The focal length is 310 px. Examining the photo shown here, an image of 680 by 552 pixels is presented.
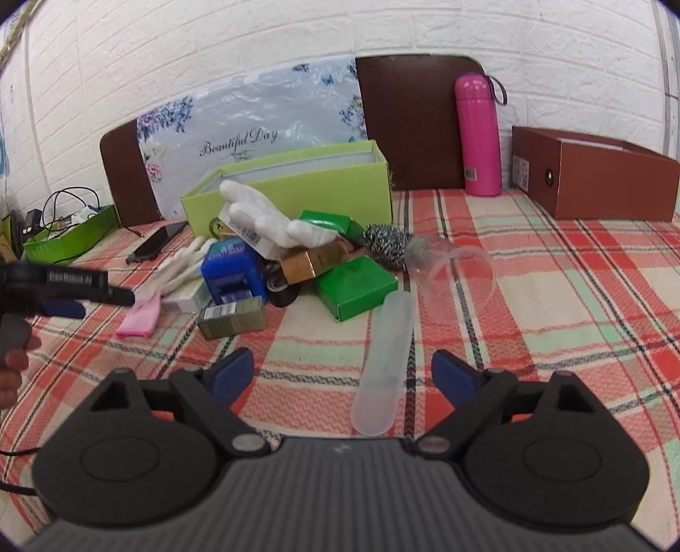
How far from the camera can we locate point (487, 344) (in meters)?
0.219

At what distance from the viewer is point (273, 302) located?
0.299 m

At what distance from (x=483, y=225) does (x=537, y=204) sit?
0.124m

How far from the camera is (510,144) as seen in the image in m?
0.475

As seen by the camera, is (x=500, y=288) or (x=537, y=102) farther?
(x=537, y=102)

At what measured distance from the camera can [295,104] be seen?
484mm

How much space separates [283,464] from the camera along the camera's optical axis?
0.050m

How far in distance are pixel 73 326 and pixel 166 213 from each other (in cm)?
38.9

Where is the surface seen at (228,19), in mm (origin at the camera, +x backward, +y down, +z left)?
(-422, -481, 212)

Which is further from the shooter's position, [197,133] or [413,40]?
[197,133]

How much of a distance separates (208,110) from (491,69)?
51.9 cm

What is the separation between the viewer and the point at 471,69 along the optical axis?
40.7cm

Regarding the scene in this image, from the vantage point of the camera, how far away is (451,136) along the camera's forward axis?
473mm

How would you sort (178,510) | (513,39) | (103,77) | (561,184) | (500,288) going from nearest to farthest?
1. (178,510)
2. (500,288)
3. (561,184)
4. (513,39)
5. (103,77)

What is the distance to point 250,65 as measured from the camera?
0.473m

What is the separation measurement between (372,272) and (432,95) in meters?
0.349

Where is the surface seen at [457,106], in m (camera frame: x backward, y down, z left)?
(-0.422, -0.265, -0.183)
